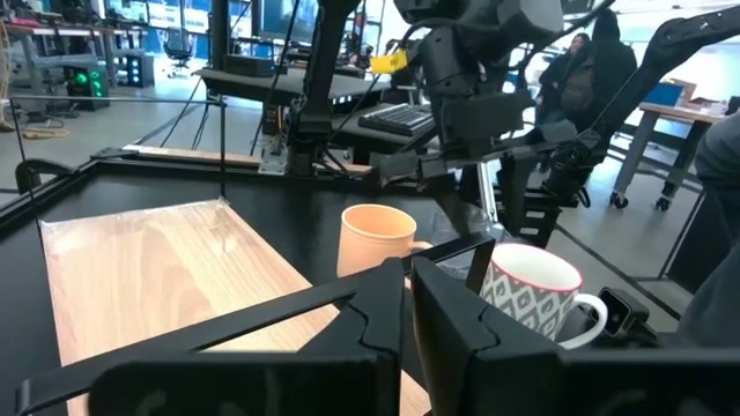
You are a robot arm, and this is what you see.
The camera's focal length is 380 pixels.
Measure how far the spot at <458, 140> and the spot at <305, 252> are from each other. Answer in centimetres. 28.0cm
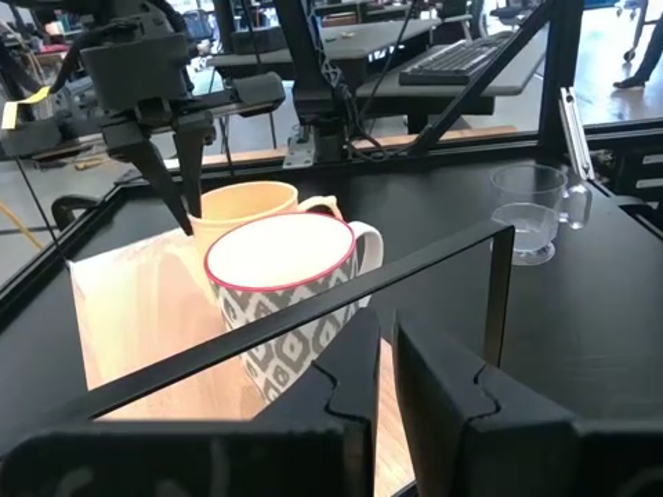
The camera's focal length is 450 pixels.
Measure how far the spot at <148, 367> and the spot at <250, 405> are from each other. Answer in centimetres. 16.6cm
